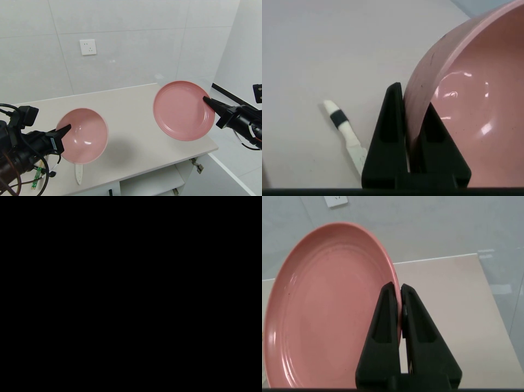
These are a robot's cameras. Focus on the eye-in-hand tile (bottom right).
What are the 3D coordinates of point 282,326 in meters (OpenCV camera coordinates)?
(-0.119, 0.035, 0.184)

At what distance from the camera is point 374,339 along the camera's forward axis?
0.08 metres

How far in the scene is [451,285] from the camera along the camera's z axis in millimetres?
541

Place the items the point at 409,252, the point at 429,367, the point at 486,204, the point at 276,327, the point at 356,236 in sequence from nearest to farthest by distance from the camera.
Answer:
the point at 429,367 < the point at 356,236 < the point at 276,327 < the point at 486,204 < the point at 409,252

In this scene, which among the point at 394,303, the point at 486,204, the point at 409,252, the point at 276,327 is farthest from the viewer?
the point at 409,252

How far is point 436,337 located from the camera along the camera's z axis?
0.08 m

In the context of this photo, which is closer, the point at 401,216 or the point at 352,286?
the point at 352,286

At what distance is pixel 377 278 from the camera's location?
5.47 inches

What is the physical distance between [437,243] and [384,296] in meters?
0.63

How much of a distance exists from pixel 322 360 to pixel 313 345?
19 millimetres

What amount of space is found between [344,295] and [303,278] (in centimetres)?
5.9

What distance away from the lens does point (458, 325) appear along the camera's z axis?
41.6cm

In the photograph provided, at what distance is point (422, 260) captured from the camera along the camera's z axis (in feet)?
2.31

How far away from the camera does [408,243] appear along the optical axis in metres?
0.69

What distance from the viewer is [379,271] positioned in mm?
138

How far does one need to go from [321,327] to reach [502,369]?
1.044 feet

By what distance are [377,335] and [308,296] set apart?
129 mm

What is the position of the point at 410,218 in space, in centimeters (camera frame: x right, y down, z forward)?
(5.9, -26.9, 63.0)

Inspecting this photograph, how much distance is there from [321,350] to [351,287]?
0.219ft

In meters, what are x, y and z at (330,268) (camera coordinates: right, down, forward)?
(-0.062, -0.025, 0.170)

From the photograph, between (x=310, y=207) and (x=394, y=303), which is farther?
(x=310, y=207)

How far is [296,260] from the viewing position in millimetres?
178

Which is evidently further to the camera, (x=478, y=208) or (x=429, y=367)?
(x=478, y=208)
